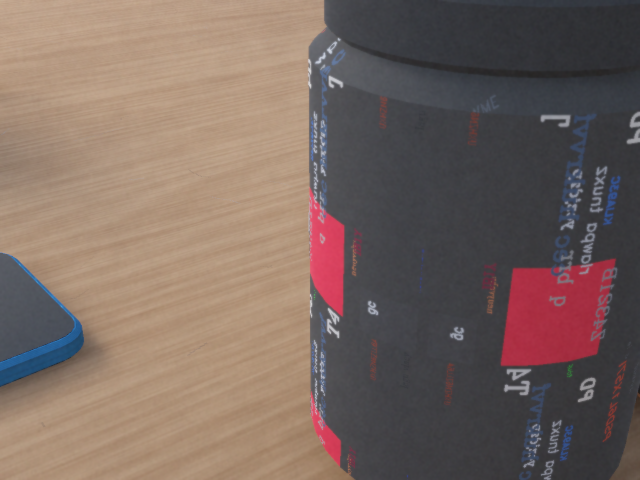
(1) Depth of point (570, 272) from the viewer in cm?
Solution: 15.9 cm.
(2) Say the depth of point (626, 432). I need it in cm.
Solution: 20.1 cm.
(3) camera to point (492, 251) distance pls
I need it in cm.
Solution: 15.6 cm.
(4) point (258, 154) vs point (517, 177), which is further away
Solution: Point (258, 154).
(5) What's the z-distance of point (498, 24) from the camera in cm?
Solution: 14.0 cm.
